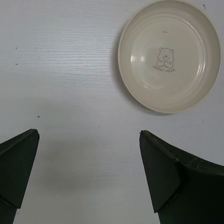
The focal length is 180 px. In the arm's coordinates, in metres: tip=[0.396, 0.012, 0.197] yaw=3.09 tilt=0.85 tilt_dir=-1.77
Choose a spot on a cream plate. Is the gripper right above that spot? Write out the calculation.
Cream plate: pixel (168, 56)
Going straight down, the gripper lands at: (75, 118)
Offset right in the picture ≈ 0.175 m
Offset up in the picture ≈ 0.116 m
Picture right, in the arm's axes = (cos(yaw), sin(yaw)) = (cos(3.09), sin(3.09)) = (-0.999, 0.052)
Picture up, in the arm's axes = (-sin(yaw), cos(yaw)) = (-0.052, -0.999)
Move = offset right · picture right + offset up · picture up = 0.175 · (-0.999, 0.052) + 0.116 · (-0.052, -0.999) = (-0.181, -0.107) m
Goal = tip + move = (0.396, 0.012) + (-0.181, -0.107) = (0.215, -0.095) m
Length of the move = √((-0.181)² + (-0.107)²) = 0.210 m
Lined up (within 0.02 m)? 0.210 ≥ 0.02, so no
